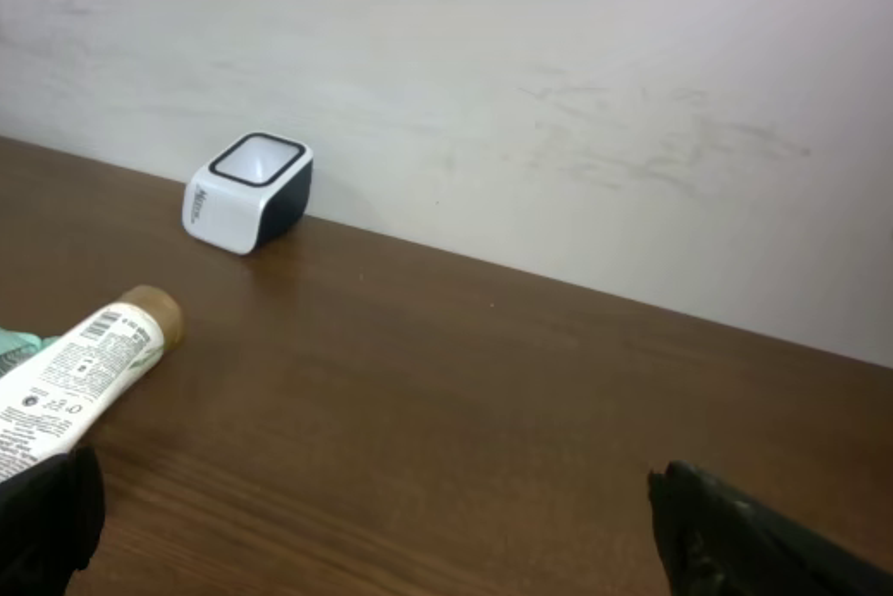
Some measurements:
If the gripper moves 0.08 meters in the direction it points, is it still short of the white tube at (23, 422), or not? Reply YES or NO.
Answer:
YES
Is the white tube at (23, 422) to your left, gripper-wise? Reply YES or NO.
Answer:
YES
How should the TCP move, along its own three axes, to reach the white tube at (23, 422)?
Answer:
left 0.172 meters, then down 0.106 meters, then forward 0.151 meters
